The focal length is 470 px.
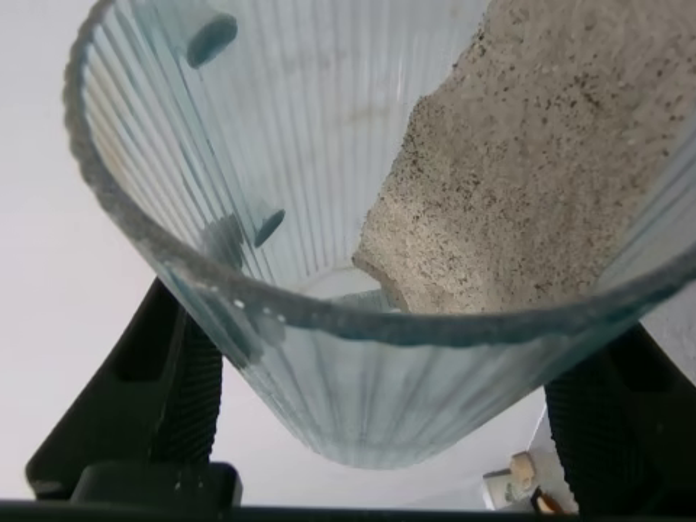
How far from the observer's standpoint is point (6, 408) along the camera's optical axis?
0.439 meters

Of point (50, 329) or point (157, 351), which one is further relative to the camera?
point (50, 329)

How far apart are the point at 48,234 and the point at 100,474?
1.095 ft

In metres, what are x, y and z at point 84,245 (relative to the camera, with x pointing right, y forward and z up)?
(-0.197, 0.343, 0.011)

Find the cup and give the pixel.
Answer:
[424, 218]

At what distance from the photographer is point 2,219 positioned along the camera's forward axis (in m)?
0.317

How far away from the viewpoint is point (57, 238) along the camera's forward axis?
0.335 m

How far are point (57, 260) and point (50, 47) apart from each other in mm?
161

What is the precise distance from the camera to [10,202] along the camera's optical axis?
31.1 cm

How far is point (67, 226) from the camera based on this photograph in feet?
1.085

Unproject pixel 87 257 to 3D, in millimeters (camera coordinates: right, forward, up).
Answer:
(-199, 350, 3)

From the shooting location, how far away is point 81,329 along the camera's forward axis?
398 mm

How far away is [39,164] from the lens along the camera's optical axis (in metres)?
0.298

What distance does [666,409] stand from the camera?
0.075 meters

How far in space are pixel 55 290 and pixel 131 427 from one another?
35.9cm

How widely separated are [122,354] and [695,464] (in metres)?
0.090

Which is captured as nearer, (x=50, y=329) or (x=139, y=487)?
(x=139, y=487)
